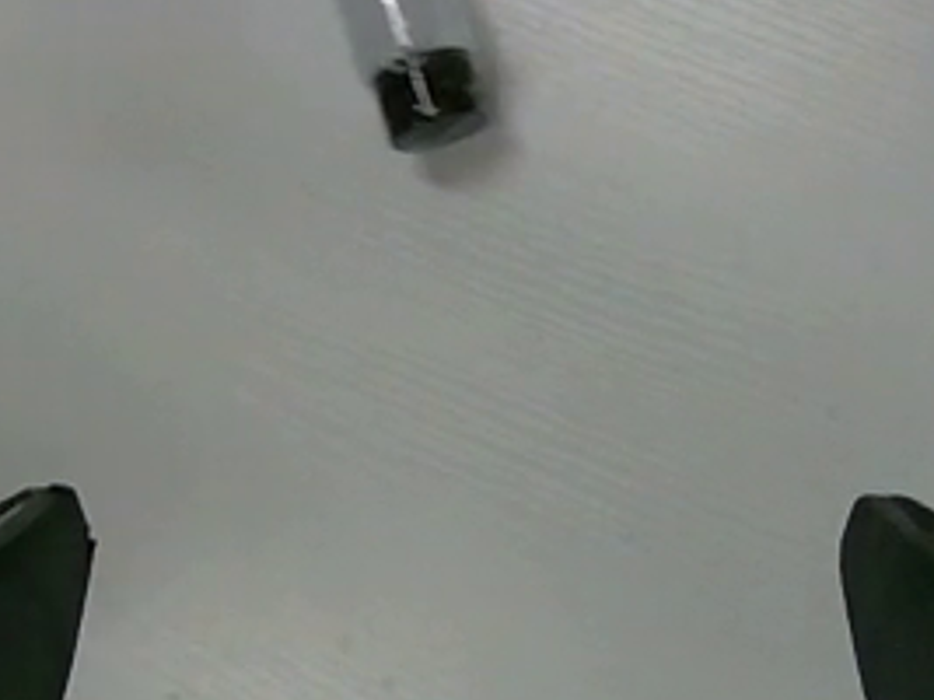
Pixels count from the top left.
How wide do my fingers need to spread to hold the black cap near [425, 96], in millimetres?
~27 mm
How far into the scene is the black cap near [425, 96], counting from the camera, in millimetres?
~383 mm
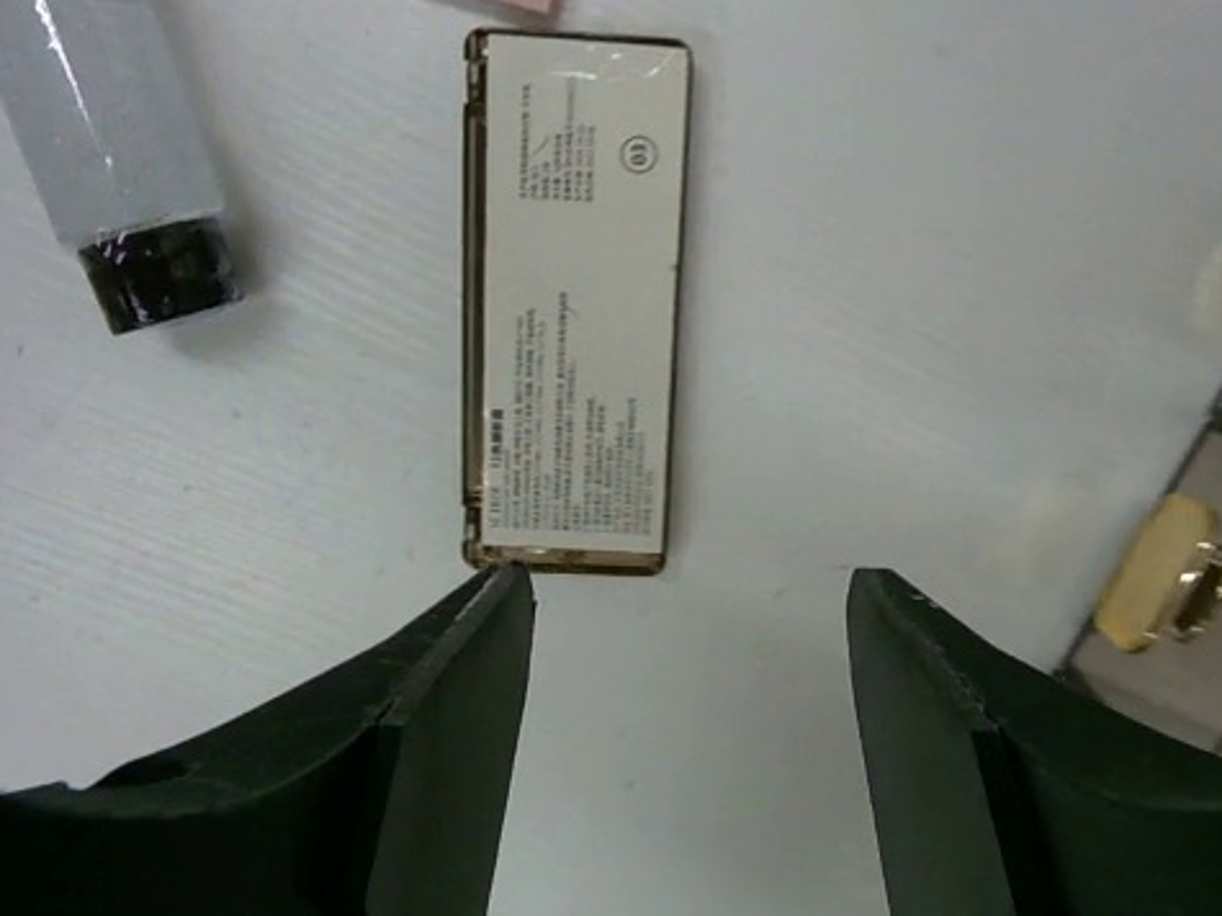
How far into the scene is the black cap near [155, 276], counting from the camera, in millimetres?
~217 mm
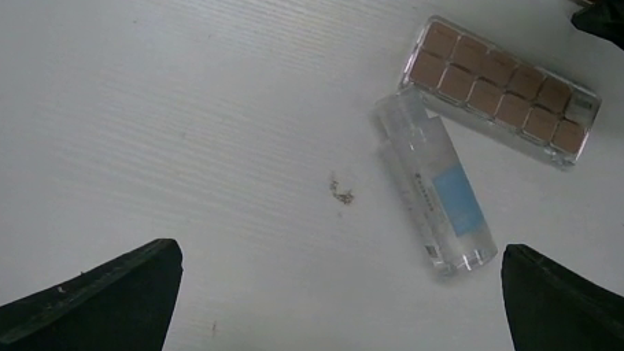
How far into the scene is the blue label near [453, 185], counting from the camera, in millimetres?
~314 mm
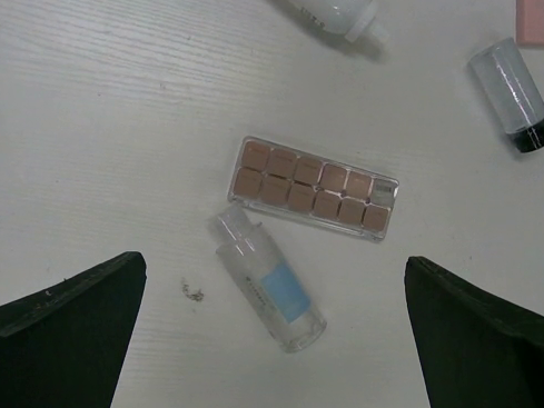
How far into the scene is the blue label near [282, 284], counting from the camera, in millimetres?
~305 mm
